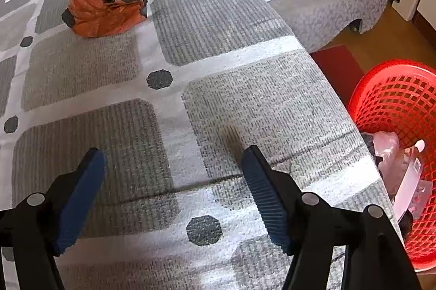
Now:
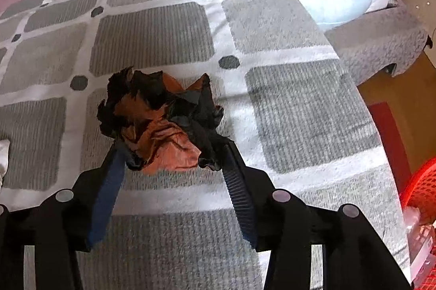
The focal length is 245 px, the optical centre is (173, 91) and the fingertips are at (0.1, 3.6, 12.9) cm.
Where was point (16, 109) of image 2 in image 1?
out of view
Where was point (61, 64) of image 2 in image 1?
[14, 35]
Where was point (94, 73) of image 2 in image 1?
[38, 32]
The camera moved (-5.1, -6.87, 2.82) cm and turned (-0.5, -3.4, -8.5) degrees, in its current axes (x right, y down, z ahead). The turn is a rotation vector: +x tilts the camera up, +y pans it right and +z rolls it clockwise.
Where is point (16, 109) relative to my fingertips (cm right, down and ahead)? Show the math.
In image 1: out of view, so can't triangulate
Depth ~ 20.0 cm
Right of the camera ~ -15.1 cm
Down from the camera ~ 1.8 cm
Offset = (right, down, depth) - fingertips = (-15.1, 1.8, 20.0) - (0.1, 3.6, 12.9) = (-15.2, -1.8, 7.1) cm
Between the fingers? no
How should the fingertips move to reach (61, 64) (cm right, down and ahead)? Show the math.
In image 1: (14, 35)
Lens distortion: too large to triangulate
Depth ~ 22.3 cm
Right of the camera ~ -11.0 cm
Down from the camera ~ -2.6 cm
Offset = (right, down, depth) - fingertips = (-11.0, -2.6, 22.3) - (0.1, 3.6, 12.9) = (-11.1, -6.2, 9.4) cm
Between the fingers? no
